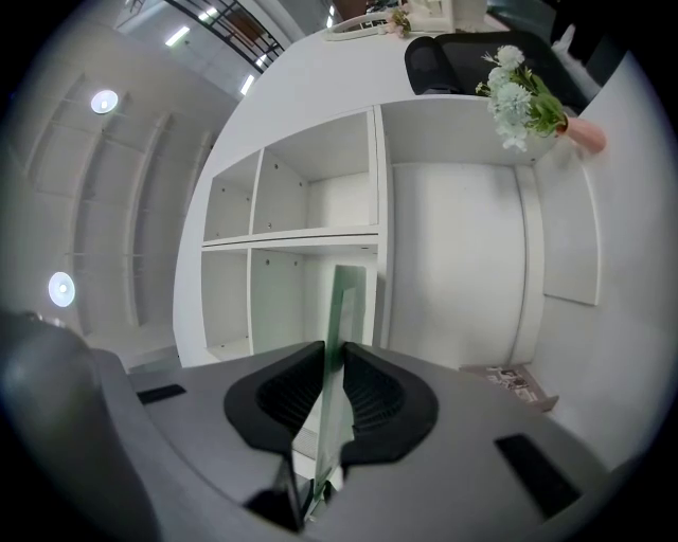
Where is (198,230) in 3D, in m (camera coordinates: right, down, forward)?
(-1.128, -0.309, 1.034)

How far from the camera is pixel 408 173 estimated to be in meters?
0.466

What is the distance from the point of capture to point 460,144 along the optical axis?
1.037 ft

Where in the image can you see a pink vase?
(586, 134)

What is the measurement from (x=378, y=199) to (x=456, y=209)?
335 mm

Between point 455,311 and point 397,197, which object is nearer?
point 455,311

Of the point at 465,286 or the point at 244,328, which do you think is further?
the point at 244,328

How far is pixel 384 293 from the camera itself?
10.13 inches

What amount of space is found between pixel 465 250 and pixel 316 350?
20.04 inches

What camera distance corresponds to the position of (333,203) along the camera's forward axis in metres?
0.566

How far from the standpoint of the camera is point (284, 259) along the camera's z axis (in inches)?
19.85

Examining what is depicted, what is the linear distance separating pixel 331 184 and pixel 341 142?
0.207 metres

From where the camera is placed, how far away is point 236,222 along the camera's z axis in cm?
62.9

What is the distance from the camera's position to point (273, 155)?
0.411 metres

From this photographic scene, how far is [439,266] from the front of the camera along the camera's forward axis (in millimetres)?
434

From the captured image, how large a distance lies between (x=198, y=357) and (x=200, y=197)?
1.459 metres

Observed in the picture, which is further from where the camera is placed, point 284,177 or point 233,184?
point 233,184

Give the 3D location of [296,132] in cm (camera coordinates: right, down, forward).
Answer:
(-10.8, -34.7, 33.0)
